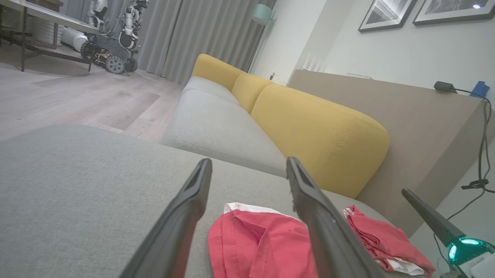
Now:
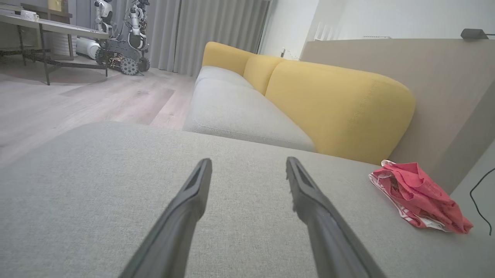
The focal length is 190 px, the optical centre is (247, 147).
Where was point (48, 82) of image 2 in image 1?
[22, 68]
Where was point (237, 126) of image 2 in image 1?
[219, 144]
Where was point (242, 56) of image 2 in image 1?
[233, 73]
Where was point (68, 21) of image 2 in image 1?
[57, 8]
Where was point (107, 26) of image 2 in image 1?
[99, 21]
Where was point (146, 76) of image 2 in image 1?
[132, 77]
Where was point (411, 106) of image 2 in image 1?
[385, 145]
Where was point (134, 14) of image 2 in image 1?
[129, 15]
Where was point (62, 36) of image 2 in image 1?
[48, 23]
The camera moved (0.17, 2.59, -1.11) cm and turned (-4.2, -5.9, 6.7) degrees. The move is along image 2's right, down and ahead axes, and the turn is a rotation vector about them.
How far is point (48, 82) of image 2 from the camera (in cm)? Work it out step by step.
In image 1: (22, 68)
Lens distortion: too large to triangulate
Estimated depth ≈ 142.3 cm
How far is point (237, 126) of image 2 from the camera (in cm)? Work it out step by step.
In image 1: (219, 144)
Lens distortion: small
With the camera's turn undone = (219, 144) rotated by (4.2, 5.9, -6.7) degrees = (238, 132)
Shift in y = 132 − 126 = 6 px, too small to triangulate
Estimated depth ≈ 72.8 cm
